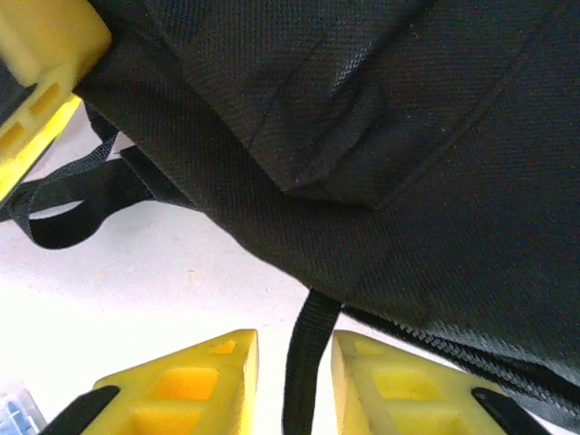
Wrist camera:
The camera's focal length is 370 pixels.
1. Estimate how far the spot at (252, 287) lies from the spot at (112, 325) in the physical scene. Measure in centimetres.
10.7 cm
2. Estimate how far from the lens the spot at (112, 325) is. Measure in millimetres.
252 mm
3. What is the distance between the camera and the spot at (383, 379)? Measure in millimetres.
71 mm
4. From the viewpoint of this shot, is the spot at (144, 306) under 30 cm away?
yes
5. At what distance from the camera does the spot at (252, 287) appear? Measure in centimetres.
22.3 cm
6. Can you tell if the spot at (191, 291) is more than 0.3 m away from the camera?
no
